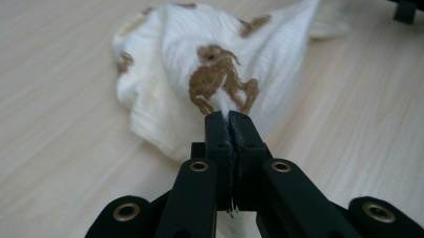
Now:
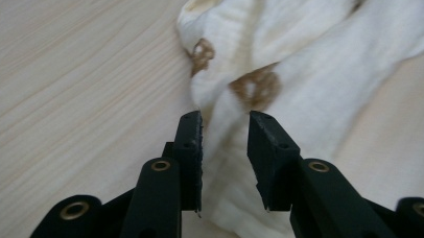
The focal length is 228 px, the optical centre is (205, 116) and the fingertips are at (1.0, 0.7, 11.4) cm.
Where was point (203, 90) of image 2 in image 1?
[125, 87]
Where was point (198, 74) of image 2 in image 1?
[122, 77]
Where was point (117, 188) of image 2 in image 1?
[63, 166]
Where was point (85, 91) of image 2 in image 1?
[37, 100]
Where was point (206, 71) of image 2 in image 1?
[127, 74]
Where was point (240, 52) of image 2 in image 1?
[156, 59]
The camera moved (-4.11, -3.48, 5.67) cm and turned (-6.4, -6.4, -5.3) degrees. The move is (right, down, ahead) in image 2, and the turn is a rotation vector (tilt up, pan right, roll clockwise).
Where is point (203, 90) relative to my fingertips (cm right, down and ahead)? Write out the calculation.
Same point in image 1: (125, 87)
Lens distortion: small
Corrected for the turn = (125, 87) rotated by (6.4, 6.4, 5.3) degrees = (155, 56)
Disparity in x = 155 - 203 = -48 px
Pixels from centre = 155 - 205 = -50 px
Depth = (focal length · move right - pixels from centre · move ahead) / disparity = (228 · (-4.11) - (-50) · 5.67) / (-48) = (-937.08 - (-283.5)) / (-48) = -653.58 / (-48) = 13.6 cm
Right of the camera = (x - centre x) · depth / focal length = (203 - 205) · 13.6 / 228 = -0.1 cm
Down from the camera = (y - centre y) · depth / focal length = (90 - 116) · 13.6 / 228 = -1.6 cm
Offset = (right, down, depth) - fingertips = (-0.1, -1.6, 13.6) - (1.0, 0.7, 11.4) = (-1.1, -2.3, 2.2) cm
Would the fingertips close on that exact spot? no
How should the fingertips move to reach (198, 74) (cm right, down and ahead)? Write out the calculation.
Same point in image 1: (122, 77)
Lens distortion: small
Corrected for the turn = (122, 77) rotated by (6.4, 6.4, 5.3) degrees = (153, 46)
Disparity in x = 153 - 198 = -45 px
Pixels from centre = 153 - 205 = -52 px
Depth = (focal length · move right - pixels from centre · move ahead) / disparity = (228 · (-4.11) - (-52) · 5.67) / (-45) = (-937.08 - (-294.84)) / (-45) = -642.24 / (-45) = 14.3 cm
Right of the camera = (x - centre x) · depth / focal length = (198 - 205) · 14.3 / 228 = -0.4 cm
Down from the camera = (y - centre y) · depth / focal length = (74 - 116) · 14.3 / 228 = -2.6 cm
Offset = (right, down, depth) - fingertips = (-0.4, -2.6, 14.3) - (1.0, 0.7, 11.4) = (-1.4, -3.3, 2.9) cm
Would the fingertips close on that exact spot? no
